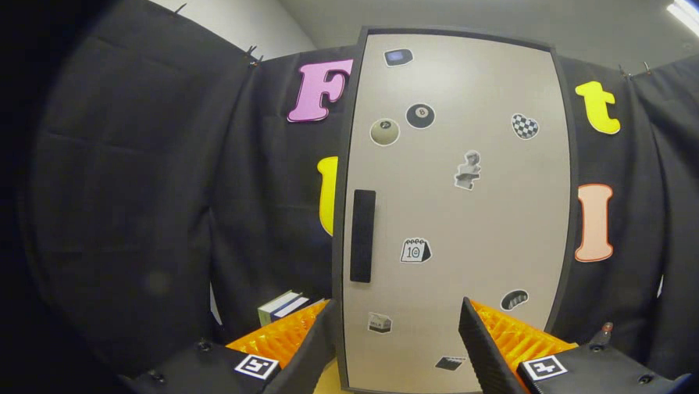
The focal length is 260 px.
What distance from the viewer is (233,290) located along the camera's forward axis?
0.89m

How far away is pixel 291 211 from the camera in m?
0.86

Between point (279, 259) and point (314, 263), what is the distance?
0.14 meters

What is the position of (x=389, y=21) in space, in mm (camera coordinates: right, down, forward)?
(236, -1823, 1783)

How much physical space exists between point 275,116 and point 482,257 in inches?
35.87

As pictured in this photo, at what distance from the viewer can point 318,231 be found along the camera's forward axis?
2.709ft

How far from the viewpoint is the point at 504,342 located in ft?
0.26

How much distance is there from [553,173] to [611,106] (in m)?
0.67

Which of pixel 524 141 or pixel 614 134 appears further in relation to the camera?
pixel 614 134

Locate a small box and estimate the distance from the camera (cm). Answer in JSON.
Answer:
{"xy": [279, 302], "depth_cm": 60.4}

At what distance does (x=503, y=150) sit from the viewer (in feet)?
1.00

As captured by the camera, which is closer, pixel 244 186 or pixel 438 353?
pixel 438 353

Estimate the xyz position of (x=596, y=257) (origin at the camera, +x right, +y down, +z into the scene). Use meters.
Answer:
(0.708, 0.208, 0.468)

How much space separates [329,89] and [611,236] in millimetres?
1120

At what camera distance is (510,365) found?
6.1cm

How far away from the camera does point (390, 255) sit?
0.35 m

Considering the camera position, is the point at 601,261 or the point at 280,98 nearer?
the point at 601,261

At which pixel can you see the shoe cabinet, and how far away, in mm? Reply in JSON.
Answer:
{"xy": [456, 216], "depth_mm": 323}

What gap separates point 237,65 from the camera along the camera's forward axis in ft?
3.19
